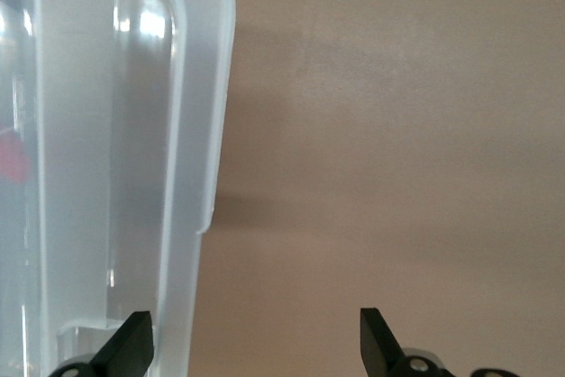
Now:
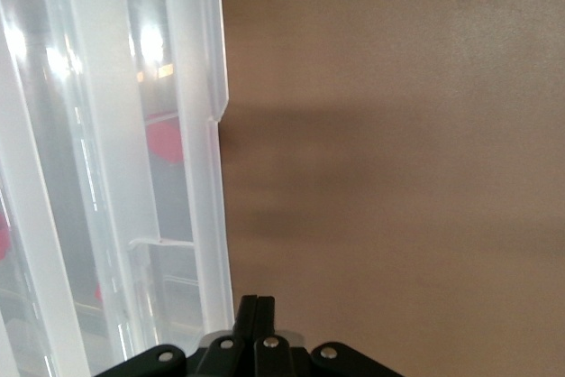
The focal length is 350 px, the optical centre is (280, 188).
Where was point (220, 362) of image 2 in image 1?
on the gripper
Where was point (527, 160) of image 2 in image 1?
[339, 206]
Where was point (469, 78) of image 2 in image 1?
[301, 134]
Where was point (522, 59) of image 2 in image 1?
[340, 127]
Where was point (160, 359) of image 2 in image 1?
on the gripper
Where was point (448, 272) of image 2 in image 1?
[276, 294]
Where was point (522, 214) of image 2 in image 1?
[333, 247]
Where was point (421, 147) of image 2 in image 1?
[260, 187]
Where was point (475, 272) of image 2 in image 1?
[297, 294]
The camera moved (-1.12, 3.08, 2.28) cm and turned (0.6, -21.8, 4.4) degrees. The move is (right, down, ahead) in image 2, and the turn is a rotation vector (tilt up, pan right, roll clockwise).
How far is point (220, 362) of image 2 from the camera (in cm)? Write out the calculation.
Match in image 1: it moves with the camera, so can't triangulate
Estimated depth ≈ 10.6 cm
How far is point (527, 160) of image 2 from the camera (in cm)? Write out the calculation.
Match in image 1: (339, 206)
Lens distortion: small
Corrected for the turn = (339, 206) rotated by (-0.6, 21.8, -4.4) degrees = (495, 202)
Parallax in y = 202 - 160 = 42 px
Pixels from centre = 202 - 188 = 14 px
Depth = (focal length × move down - pixels from centre × move ahead) / parallax = (350 × 3.08 - 14 × 2.28) / 42 = (1078 - 31.92) / 42 = 1046.08 / 42 = 24.9 cm
